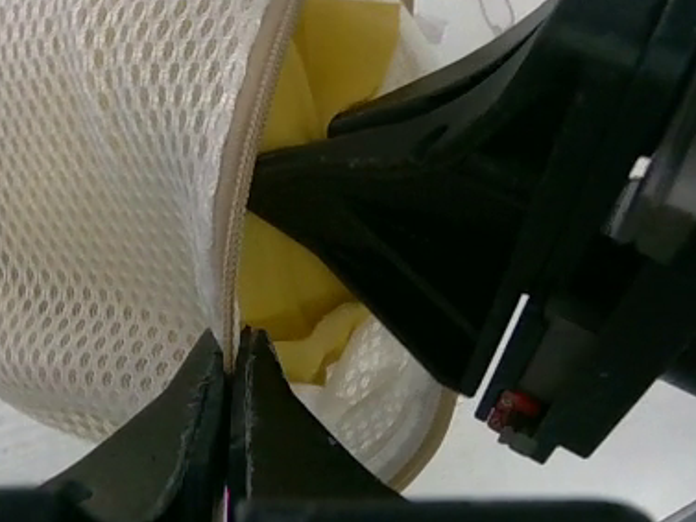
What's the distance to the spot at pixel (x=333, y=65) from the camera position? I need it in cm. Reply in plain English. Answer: The spot at pixel (x=333, y=65) sits 18.4 cm from the camera.
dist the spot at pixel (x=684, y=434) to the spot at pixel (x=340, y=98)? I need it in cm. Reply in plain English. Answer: The spot at pixel (x=340, y=98) lies at a distance from the spot at pixel (x=684, y=434) of about 34.3 cm.
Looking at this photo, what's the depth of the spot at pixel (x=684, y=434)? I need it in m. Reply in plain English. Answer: The camera sees the spot at pixel (x=684, y=434) at a depth of 0.431 m.
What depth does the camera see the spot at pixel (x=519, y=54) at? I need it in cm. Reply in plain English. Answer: The estimated depth of the spot at pixel (x=519, y=54) from the camera is 12.8 cm.
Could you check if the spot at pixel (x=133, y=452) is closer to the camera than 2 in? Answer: no
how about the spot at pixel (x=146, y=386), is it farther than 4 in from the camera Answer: yes
